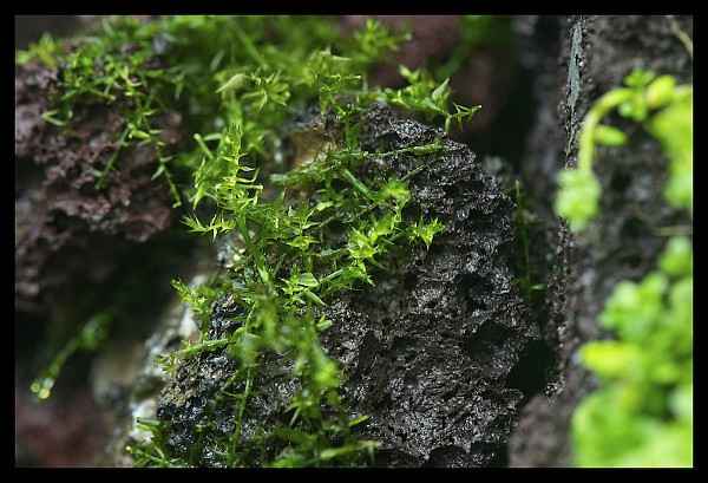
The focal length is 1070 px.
the black porous rock at x=402, y=328 distance to camera (inches):
6.5
the spot at pixel x=372, y=294 depth (from camera) (inches):
6.6
dist the spot at pixel x=453, y=269 to the black porous rock at x=402, y=328 (inches):
0.5
extra depth of the spot at pixel x=145, y=28 over the spot at pixel x=453, y=269 (inches):
1.3
distance camera to the spot at pixel x=195, y=84 (inches):
7.9
